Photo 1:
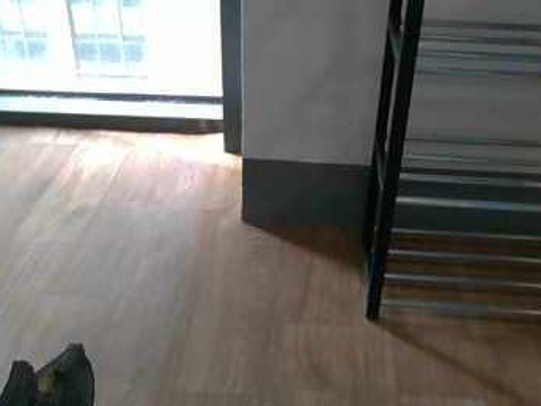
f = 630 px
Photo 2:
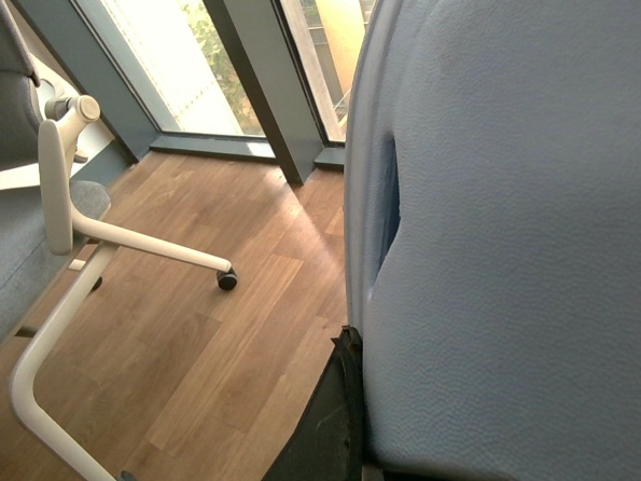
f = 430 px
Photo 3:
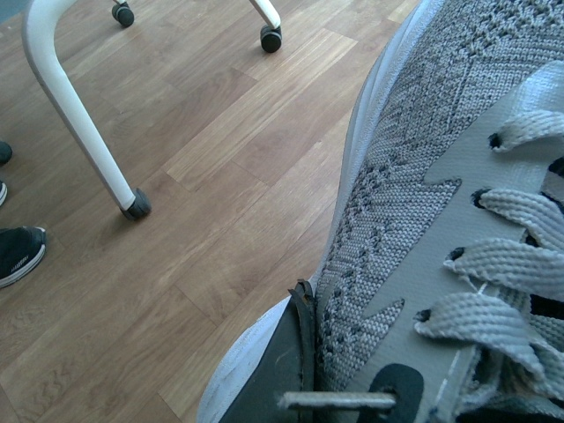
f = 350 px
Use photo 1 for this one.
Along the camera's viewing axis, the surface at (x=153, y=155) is 1.3 meters out.
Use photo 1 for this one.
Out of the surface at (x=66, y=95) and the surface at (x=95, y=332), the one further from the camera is the surface at (x=66, y=95).
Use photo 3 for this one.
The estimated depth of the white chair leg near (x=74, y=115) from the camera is 0.5 meters.
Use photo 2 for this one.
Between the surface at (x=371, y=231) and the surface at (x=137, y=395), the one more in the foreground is the surface at (x=371, y=231).
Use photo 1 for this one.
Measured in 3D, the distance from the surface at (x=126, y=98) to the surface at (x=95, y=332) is 0.8 meters.
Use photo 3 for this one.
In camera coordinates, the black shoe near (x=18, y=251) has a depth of 0.6 meters.
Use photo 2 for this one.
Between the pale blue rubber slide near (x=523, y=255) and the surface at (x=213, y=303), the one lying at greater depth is the surface at (x=213, y=303).
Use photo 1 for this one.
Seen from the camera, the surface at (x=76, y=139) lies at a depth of 1.3 meters.
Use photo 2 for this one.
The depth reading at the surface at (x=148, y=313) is 1.0 meters.
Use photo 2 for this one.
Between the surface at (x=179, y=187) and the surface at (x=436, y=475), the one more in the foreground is the surface at (x=436, y=475).
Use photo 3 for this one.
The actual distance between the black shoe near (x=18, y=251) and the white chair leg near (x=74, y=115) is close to 0.3 meters.
